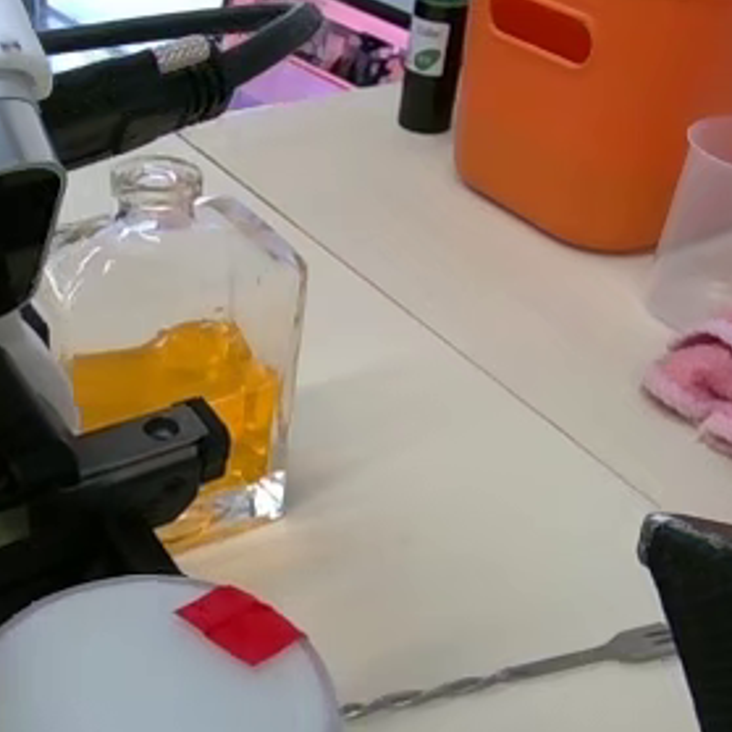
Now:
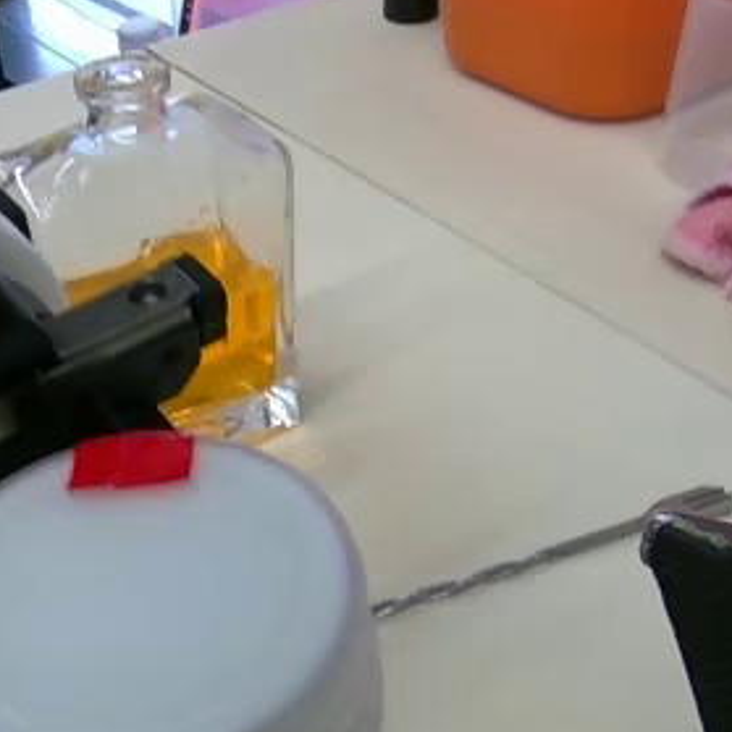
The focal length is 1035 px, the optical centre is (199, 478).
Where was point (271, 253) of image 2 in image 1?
[276, 353]
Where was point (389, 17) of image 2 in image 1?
[403, 124]
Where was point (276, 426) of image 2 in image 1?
[261, 517]
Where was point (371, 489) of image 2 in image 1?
[346, 589]
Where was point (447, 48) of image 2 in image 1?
[456, 163]
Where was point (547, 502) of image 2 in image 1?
[513, 621]
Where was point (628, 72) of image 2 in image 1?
[625, 210]
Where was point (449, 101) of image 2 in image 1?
[453, 213]
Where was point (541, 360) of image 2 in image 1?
[519, 480]
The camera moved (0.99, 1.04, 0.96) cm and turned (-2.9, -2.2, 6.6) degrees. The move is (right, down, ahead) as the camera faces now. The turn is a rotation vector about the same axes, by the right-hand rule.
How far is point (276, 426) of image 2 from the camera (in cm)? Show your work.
Same point in image 1: (261, 517)
Lens distortion: small
Without the rotation = (261, 517) rotated by (2.9, 2.2, -6.6) degrees = (302, 455)
Disparity in y = 455 - 426 = 29 px
Pixels from centre = 455 - 478 = -23 px
Depth = (focal length * move down - pixels from centre * move ahead) / disparity = (1035 * 1.04 - (-23) * 0.96) / 29 = (1076.4 - (-22.08)) / 29 = 1098.48 / 29 = 37.9 cm
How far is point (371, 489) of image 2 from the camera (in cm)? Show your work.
Same point in image 1: (346, 589)
Lens distortion: small
Without the rotation = (346, 589) rotated by (2.9, 2.2, -6.6) degrees = (395, 517)
Disparity in y = 517 - 489 = 28 px
Pixels from centre = 517 - 478 = 39 px
Depth = (focal length * move down - pixels from centre * move ahead) / disparity = (1035 * 1.04 - 39 * 0.96) / 28 = (1076.4 - 37.44) / 28 = 1038.96 / 28 = 37.1 cm
